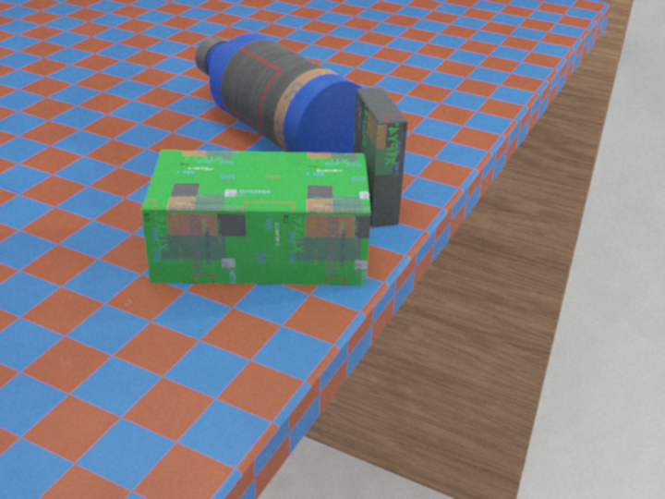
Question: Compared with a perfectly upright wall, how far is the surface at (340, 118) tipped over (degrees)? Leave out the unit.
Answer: 0

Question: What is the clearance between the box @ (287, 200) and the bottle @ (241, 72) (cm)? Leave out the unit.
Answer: 4.8

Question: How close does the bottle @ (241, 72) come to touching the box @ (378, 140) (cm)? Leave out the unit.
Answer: 2.8

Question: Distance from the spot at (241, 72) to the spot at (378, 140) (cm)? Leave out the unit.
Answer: 14.2

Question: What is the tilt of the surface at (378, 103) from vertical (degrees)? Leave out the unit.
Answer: 90

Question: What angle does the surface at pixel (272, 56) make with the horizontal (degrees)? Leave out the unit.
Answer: 12

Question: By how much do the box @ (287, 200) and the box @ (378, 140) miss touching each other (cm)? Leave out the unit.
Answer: 0.5

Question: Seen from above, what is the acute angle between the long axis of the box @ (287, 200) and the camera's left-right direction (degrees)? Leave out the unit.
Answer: 1

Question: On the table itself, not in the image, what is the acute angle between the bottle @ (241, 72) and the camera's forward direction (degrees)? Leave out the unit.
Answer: 39

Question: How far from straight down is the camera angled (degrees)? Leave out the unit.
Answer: 56

